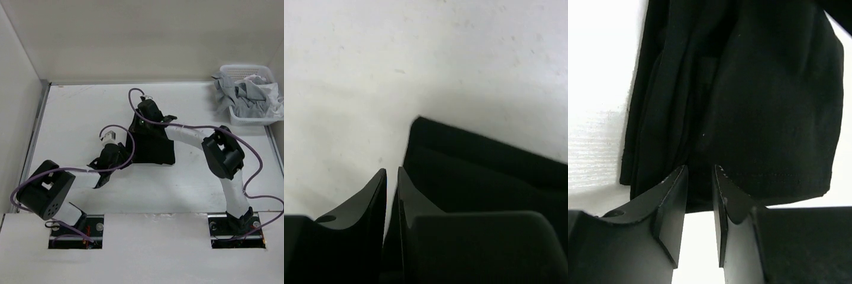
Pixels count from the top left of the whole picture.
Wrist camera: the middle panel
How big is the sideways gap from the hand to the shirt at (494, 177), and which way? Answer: It comes to 0.072 metres right.
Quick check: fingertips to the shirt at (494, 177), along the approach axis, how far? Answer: Estimated 0.006 metres.
